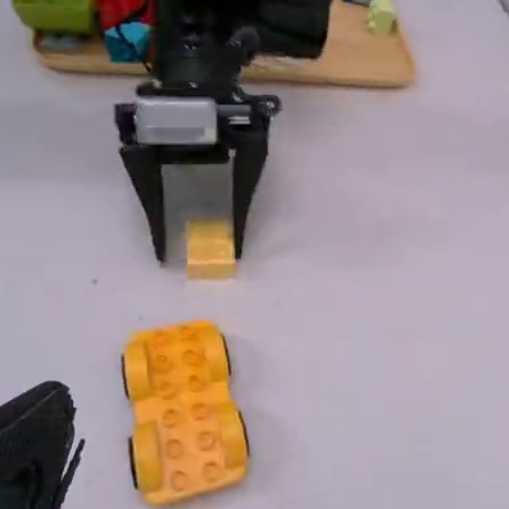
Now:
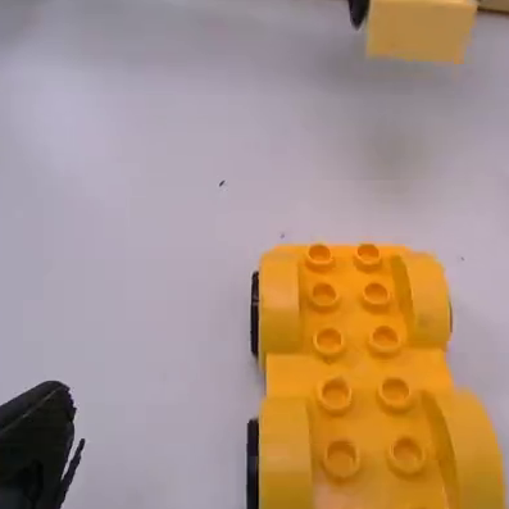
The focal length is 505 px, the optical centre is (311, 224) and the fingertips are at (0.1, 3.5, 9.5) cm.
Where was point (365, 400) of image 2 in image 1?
[185, 415]
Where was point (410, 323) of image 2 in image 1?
[205, 371]
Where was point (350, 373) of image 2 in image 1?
[177, 403]
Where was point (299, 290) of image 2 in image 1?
[147, 362]
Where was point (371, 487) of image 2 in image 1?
[188, 457]
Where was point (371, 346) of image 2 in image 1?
[187, 387]
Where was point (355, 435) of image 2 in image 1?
[180, 434]
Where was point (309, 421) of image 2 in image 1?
[157, 431]
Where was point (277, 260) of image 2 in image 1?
[134, 346]
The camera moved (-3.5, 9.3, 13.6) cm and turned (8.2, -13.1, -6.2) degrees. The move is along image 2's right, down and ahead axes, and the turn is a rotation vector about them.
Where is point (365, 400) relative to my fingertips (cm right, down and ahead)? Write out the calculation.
Same point in image 1: (185, 415)
Lens distortion: small
Without the rotation = (185, 415) rotated by (-8.2, 13.1, 6.2) degrees = (275, 485)
Parallax in x = 275 - 365 = -90 px
Pixels from centre = 275 - 311 = -36 px
Depth = (focal length * move right - pixels from centre * move ahead) / parallax = (505 * (-3.5) - (-36) * 13.6) / (-90) = (-1767.5 - (-489.6)) / (-90) = -1277.9 / (-90) = 14.2 cm
Right of the camera = (x - centre x) * depth / focal length = (365 - 311) * 14.2 / 505 = 1.5 cm
Down from the camera = (y - centre y) * depth / focal length = (400 - 224) * 14.2 / 505 = 4.9 cm
From the fingertips = (right, down, depth) - fingertips = (1.5, 4.9, 14.2) - (0.1, 3.5, 9.5) = (1.4, 1.4, 4.7) cm
Between the fingers? no
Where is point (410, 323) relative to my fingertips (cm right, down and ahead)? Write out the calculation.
Same point in image 1: (205, 371)
Lens distortion: small
Without the rotation = (205, 371) rotated by (-8.2, 13.1, 6.2) degrees = (300, 442)
Parallax in y = 442 - 323 = 119 px
Pixels from centre = 442 - 224 = 218 px
Depth = (focal length * move down - pixels from centre * move ahead) / parallax = (505 * 9.3 - 218 * 13.6) / 119 = (4696.5 - 2964.8) / 119 = 1731.7 / 119 = 14.6 cm
Right of the camera = (x - centre x) * depth / focal length = (410 - 311) * 14.6 / 505 = 2.9 cm
Down from the camera = (y - centre y) * depth / focal length = (323 - 224) * 14.6 / 505 = 2.9 cm
From the fingertips = (right, down, depth) - fingertips = (2.9, 2.9, 14.6) - (0.1, 3.5, 9.5) = (2.8, -0.6, 5.1) cm
Between the fingers? no
